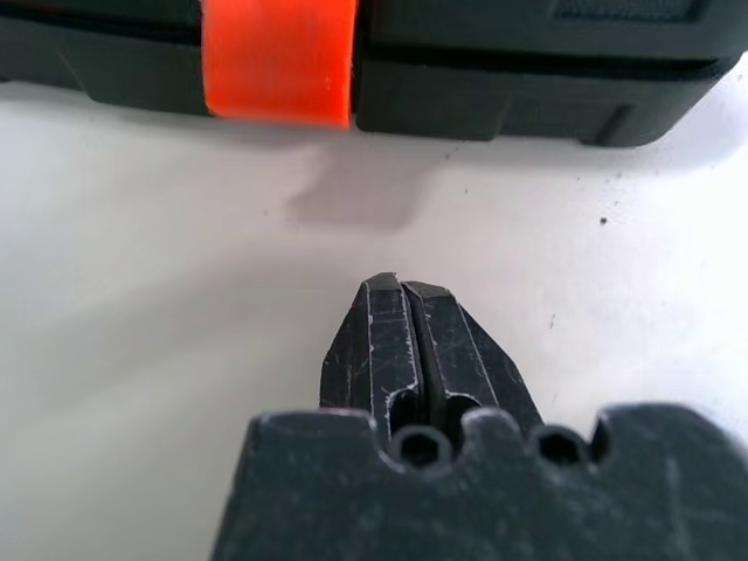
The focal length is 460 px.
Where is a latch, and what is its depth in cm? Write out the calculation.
Location: (278, 59)
Opposite edges: (202, 64), (351, 64)
Apparent span = 351 - 202 = 149 px
Physical span: about 2.8 cm
Distance from the camera = focal length * physical span / apparent span = 460 * 2.8 / 149 = 8.6 cm
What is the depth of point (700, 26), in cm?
9.3
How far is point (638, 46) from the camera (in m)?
0.096
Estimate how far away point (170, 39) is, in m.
0.100
